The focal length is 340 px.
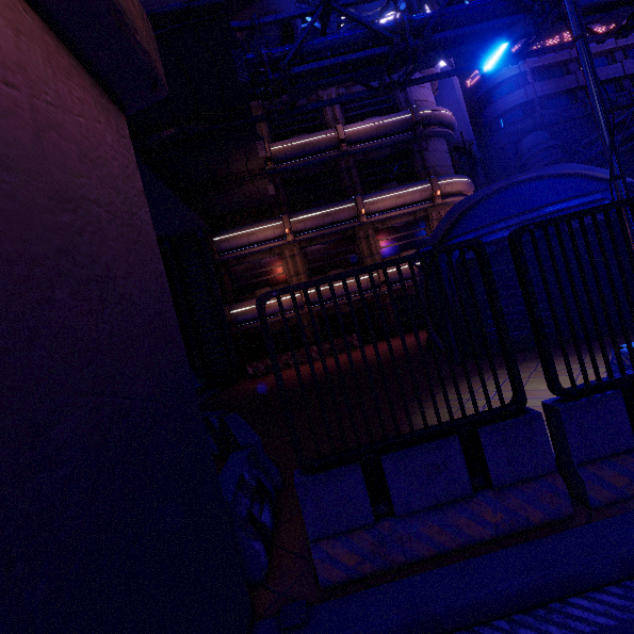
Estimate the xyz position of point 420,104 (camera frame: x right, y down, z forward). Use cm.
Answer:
(702, -1444, 2310)

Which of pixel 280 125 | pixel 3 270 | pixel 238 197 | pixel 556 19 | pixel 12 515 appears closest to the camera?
pixel 12 515

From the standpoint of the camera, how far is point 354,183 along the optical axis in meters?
22.6

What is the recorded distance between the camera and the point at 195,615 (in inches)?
82.5

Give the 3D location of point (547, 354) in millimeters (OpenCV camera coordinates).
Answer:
(2310, 371, 3446)

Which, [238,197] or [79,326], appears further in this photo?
[238,197]

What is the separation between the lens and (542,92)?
34486mm

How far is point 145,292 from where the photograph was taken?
256 cm

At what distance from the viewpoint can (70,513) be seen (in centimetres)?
137

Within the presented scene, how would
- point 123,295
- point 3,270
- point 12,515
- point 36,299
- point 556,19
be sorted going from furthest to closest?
point 556,19
point 123,295
point 36,299
point 3,270
point 12,515

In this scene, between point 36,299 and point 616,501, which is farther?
point 616,501

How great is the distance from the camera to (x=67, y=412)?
1483mm

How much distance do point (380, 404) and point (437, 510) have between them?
5144 millimetres

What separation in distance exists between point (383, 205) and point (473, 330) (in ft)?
45.3

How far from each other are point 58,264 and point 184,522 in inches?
69.6

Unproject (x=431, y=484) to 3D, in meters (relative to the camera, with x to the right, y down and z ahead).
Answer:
(1.10, 1.61, 3.31)

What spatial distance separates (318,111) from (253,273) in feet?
38.9

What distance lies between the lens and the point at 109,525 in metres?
1.56

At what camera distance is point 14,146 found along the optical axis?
1574mm

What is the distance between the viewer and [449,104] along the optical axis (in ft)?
103

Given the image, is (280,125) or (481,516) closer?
(481,516)

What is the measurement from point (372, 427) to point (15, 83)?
6.83 meters

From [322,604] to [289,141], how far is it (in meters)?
23.2
